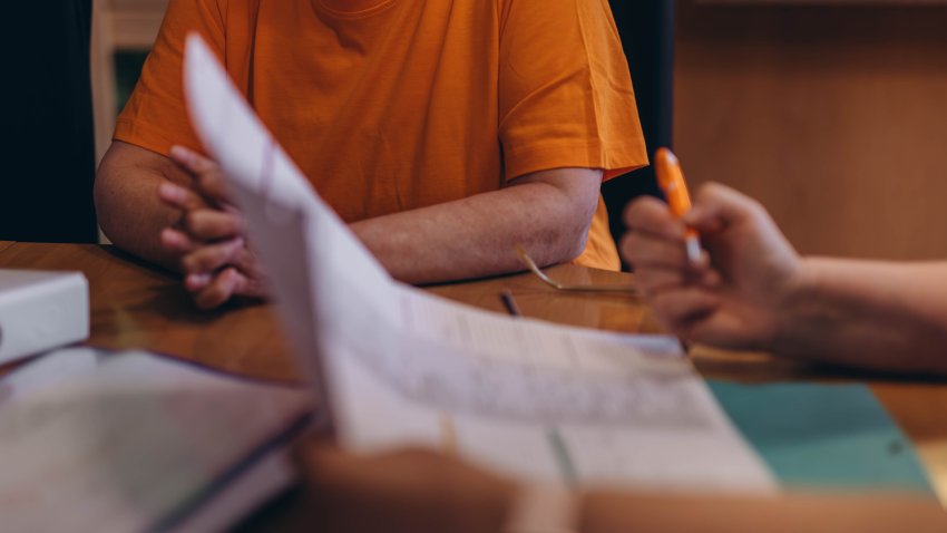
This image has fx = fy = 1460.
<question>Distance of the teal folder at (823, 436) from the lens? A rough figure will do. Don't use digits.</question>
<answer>eighty centimetres</answer>
